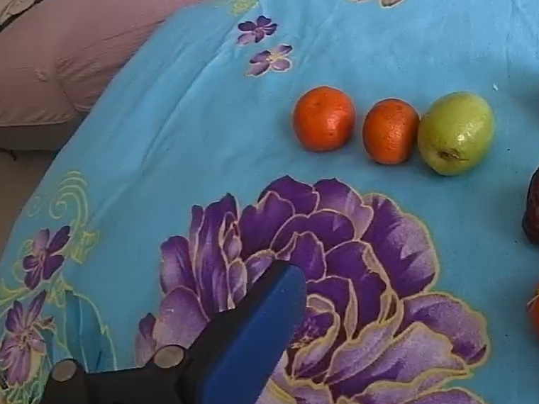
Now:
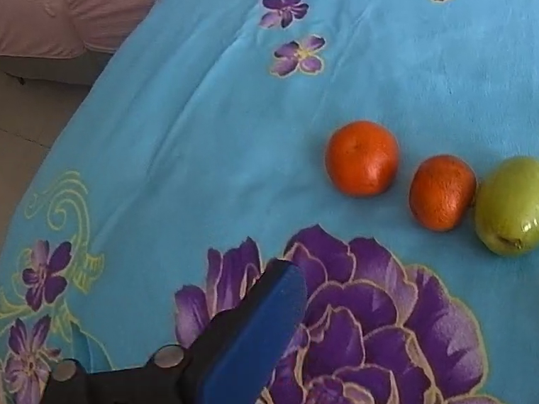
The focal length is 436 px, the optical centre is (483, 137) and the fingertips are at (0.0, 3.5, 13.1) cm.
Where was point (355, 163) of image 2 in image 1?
[316, 116]
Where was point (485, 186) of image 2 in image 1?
[425, 116]
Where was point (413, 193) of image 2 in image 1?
[365, 131]
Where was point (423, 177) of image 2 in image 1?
[371, 115]
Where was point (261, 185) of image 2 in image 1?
[239, 155]
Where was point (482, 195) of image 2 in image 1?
[423, 123]
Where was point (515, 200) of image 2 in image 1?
[449, 119]
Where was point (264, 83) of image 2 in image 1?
[242, 83]
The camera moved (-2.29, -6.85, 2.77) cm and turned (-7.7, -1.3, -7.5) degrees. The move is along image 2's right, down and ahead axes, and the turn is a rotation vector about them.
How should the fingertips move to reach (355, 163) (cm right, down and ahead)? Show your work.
In image 1: (316, 116)
Lens distortion: small
Corrected for the turn = (316, 116) rotated by (7.7, 1.3, 7.5) degrees = (332, 36)
Shift in y = 36 - 163 = -127 px
Pixels from centre = 36 - 137 = -101 px
Depth = (focal length × move down - pixels from centre × move ahead) / shift = (436 × (-6.85) - (-101) × 2.77) / (-127) = (-2986.6 - (-279.77)) / (-127) = -2706.83 / (-127) = 21.3 cm
Right of the camera = (x - centre x) × depth / focal length = (355 - 483) × 21.3 / 436 = -6.3 cm
Down from the camera = (y - centre y) × depth / focal length = (163 - 137) × 21.3 / 436 = 1.3 cm
Offset = (right, down, depth) - fingertips = (-6.3, 1.3, 21.3) - (0.0, 3.5, 13.1) = (-6.3, -2.2, 8.2) cm
Between the fingers? no
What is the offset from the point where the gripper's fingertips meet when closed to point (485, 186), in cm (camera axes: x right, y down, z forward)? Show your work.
In image 1: (425, 116)
Lens distortion: small
Corrected for the turn = (425, 116) rotated by (7.7, 1.3, 7.5) degrees = (441, 50)
Shift in y = 50 - 186 = -136 px
Pixels from centre = 50 - 137 = -87 px
Depth = (focal length × move down - pixels from centre × move ahead) / shift = (436 × (-6.85) - (-87) × 2.77) / (-136) = (-2986.6 - (-240.99)) / (-136) = -2745.61 / (-136) = 20.2 cm
Right of the camera = (x - centre x) × depth / focal length = (485 - 483) × 20.2 / 436 = 0.1 cm
Down from the camera = (y - centre y) × depth / focal length = (186 - 137) × 20.2 / 436 = 2.3 cm
Offset = (right, down, depth) - fingertips = (0.1, 2.3, 20.2) - (0.0, 3.5, 13.1) = (0.1, -1.2, 7.1) cm
Between the fingers? no
